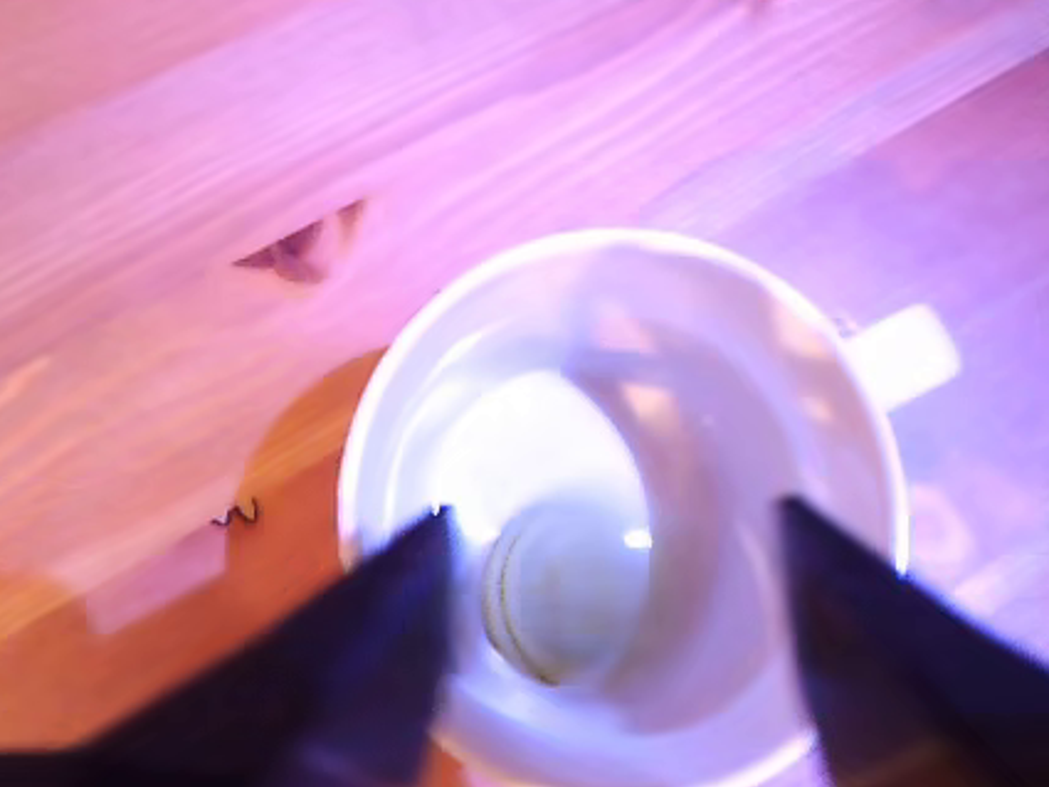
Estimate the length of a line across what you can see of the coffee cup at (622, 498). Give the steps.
True span ≈ 8.5 cm
Opposite edges: (481, 772), (747, 260)
Span in the image = √((747 - 481)² + (772 - 260)²) = 577 px
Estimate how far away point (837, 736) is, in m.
0.104
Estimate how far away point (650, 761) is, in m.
0.163
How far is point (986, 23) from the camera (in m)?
0.279
